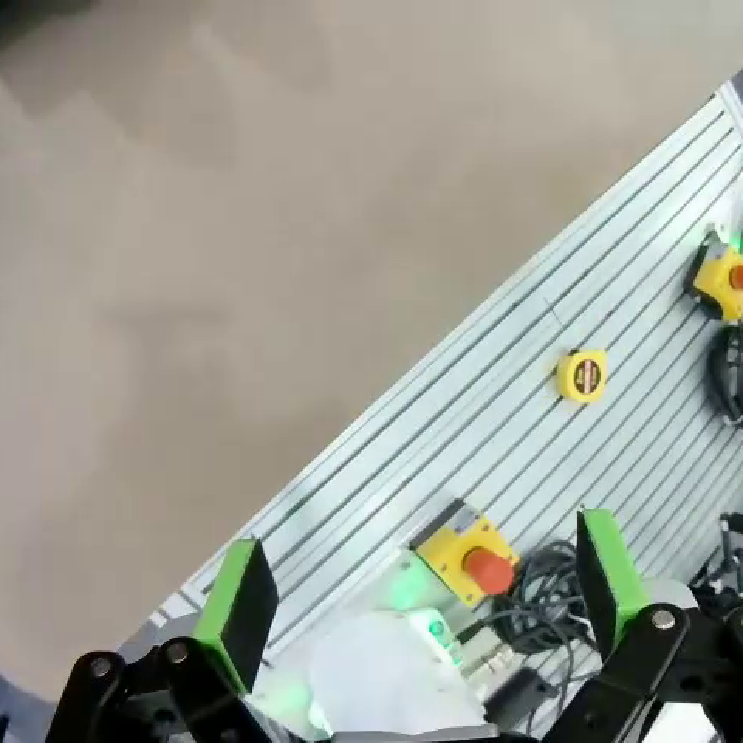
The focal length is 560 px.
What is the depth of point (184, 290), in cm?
33.7
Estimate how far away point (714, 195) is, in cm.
70.7
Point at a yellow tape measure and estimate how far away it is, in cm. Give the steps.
Pixel: (582, 376)
Edges: (581, 349), (581, 403)
Size in pixels = 403 - 349 = 54 px
Real size ~ 6.0 cm
Depth = focal length * real size / size in pixels = 560 * 6.0 / 54 = 62.2 cm
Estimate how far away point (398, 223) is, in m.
0.389
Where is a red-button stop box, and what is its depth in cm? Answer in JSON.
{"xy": [468, 561], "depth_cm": 52.5}
